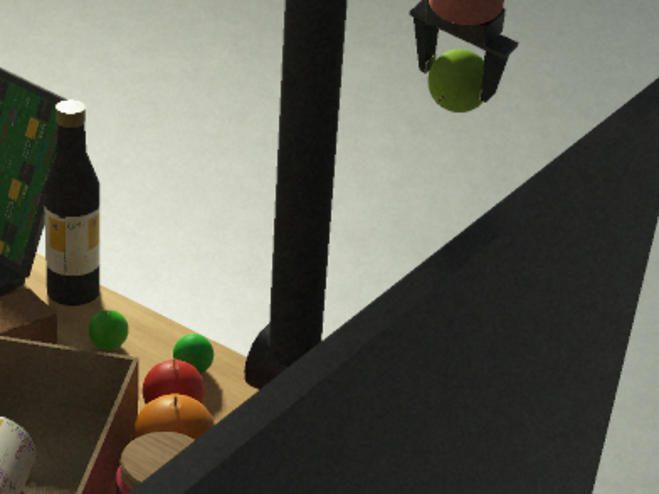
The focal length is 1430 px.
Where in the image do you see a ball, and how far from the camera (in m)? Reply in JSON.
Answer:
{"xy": [194, 352], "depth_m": 1.459}

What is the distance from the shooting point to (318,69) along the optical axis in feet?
3.68

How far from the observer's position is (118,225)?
113.95 inches

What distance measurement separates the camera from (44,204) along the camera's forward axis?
152.8 centimetres

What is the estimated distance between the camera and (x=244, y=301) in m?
2.70

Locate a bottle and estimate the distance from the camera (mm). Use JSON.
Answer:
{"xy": [73, 214], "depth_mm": 1510}

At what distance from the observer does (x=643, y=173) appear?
1.10 meters
